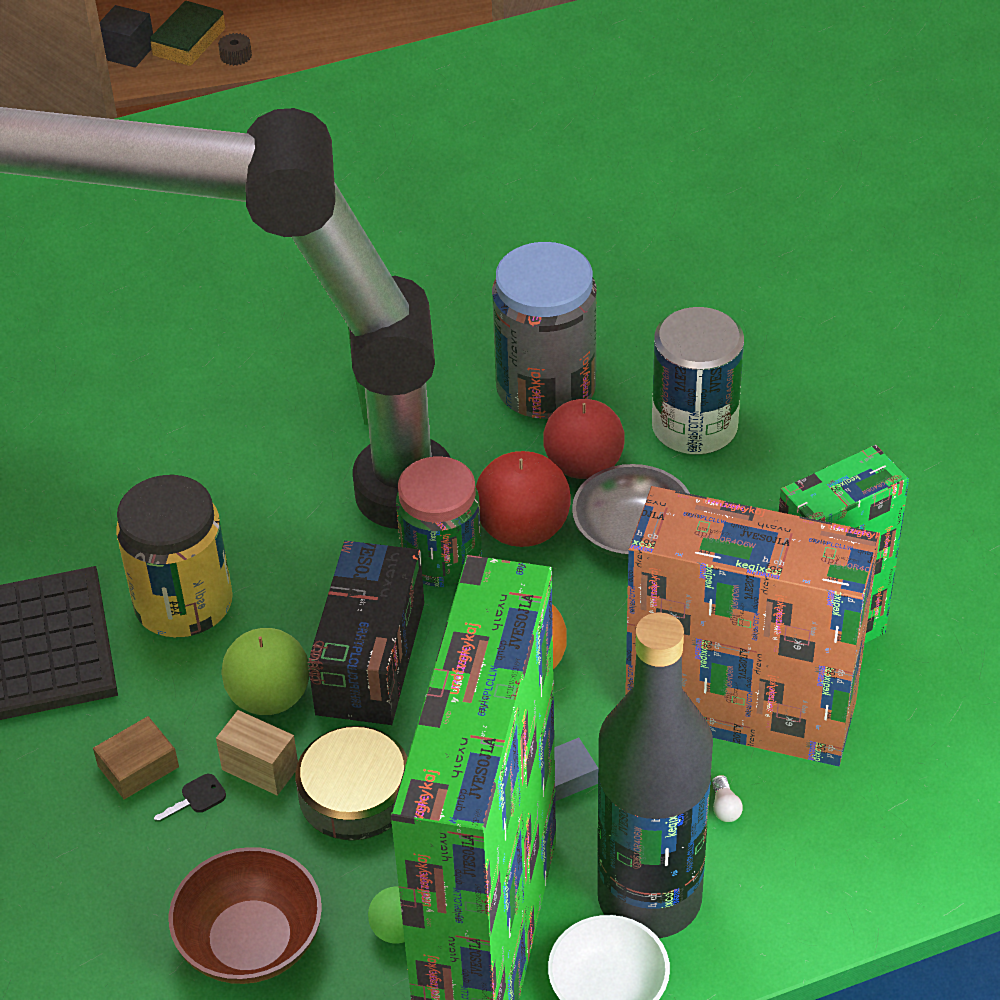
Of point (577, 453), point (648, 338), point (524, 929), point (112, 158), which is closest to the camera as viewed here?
point (524, 929)

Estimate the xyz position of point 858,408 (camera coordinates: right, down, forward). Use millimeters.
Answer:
(311, -79, 1985)

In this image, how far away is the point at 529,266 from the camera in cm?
191.8

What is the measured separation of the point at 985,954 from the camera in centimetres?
251.7

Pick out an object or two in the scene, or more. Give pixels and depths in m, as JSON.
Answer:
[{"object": "bottle", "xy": [654, 790], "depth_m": 1.500}, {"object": "key", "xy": [197, 796], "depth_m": 1.724}]

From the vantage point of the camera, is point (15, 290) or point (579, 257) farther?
point (15, 290)

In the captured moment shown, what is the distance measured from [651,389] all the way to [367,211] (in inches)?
14.08

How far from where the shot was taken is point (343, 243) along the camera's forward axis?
169.4cm

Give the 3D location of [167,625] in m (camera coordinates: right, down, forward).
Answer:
(-0.263, 0.099, 1.816)

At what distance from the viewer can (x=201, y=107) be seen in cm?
229.4

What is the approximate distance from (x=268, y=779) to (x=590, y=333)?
0.482 metres

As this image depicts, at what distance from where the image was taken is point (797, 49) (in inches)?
91.77

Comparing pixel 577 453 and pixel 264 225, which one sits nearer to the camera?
pixel 264 225

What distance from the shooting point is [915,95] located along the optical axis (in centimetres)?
227.5

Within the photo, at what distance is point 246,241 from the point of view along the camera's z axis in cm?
215.5

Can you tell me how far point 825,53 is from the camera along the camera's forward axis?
2325mm

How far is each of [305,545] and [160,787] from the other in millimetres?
260

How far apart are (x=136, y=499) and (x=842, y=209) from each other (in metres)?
0.767
